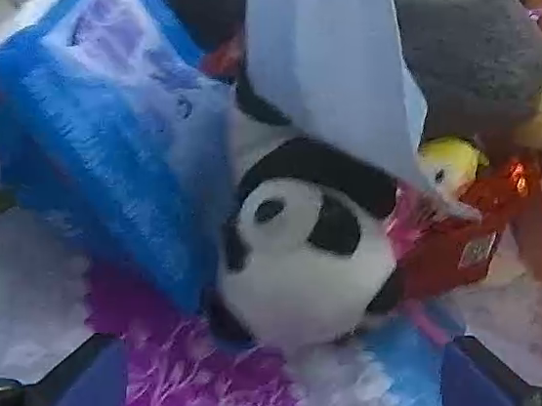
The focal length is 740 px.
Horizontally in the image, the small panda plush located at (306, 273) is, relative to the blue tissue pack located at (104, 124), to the right.
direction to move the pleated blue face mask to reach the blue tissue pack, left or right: left
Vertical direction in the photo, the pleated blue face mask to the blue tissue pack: down.
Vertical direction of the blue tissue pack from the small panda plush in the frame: up
